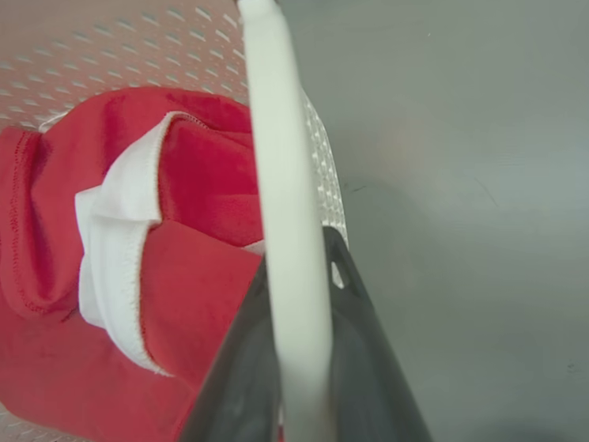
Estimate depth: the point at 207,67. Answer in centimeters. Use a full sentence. The point at 207,67 lies at roughly 19.4 cm from the camera.
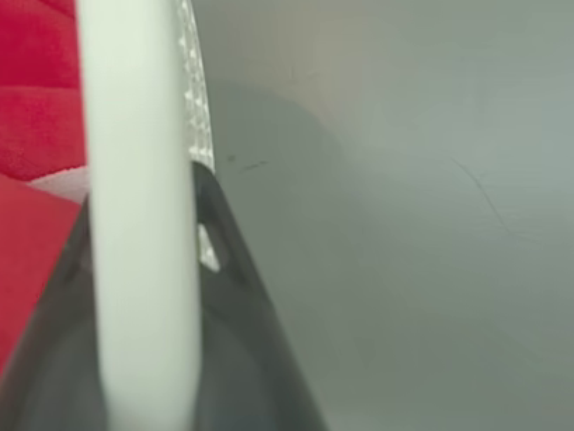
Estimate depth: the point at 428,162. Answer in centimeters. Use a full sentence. The point at 428,162 lies at roughly 28.7 cm from the camera.
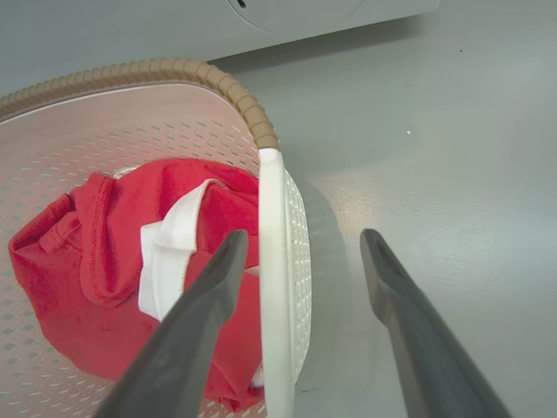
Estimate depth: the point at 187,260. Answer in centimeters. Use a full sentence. The point at 187,260 lies at roughly 17.1 cm from the camera.
